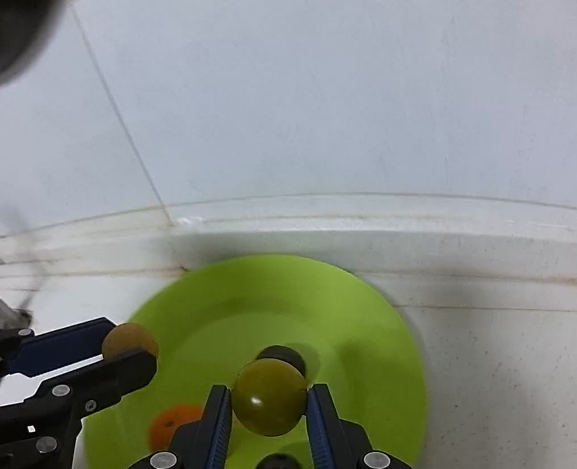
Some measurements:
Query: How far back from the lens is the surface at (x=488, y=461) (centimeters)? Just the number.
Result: 13.9
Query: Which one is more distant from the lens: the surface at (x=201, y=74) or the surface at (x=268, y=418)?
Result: surface at (x=201, y=74)
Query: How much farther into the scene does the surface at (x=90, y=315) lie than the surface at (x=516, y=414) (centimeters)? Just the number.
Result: 12.6
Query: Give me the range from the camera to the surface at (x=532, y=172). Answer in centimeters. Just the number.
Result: 18.8
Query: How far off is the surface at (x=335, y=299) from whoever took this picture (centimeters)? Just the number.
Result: 22.5
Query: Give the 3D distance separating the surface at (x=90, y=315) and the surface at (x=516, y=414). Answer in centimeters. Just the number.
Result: 34.9
